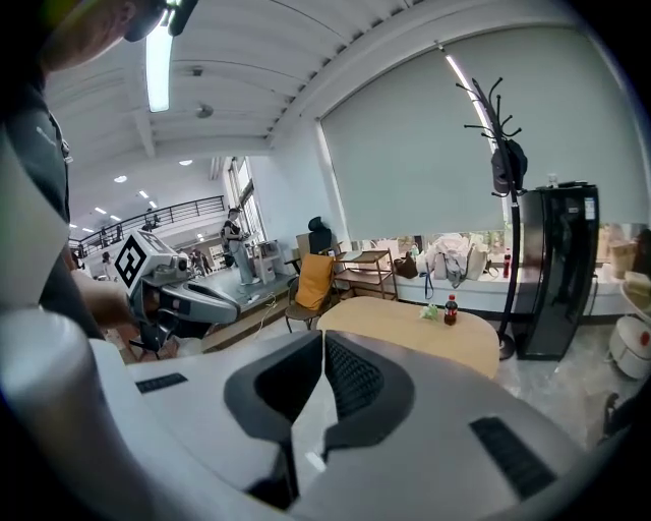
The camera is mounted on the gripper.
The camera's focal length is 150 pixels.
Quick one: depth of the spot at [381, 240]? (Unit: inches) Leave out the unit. 77.0
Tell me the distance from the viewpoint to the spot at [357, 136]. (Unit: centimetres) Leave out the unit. 150.7
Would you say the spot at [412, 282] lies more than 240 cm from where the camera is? no
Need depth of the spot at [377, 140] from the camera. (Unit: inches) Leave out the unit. 53.8
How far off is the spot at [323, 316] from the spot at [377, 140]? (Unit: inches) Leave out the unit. 70.2
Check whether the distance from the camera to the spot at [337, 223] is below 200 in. yes
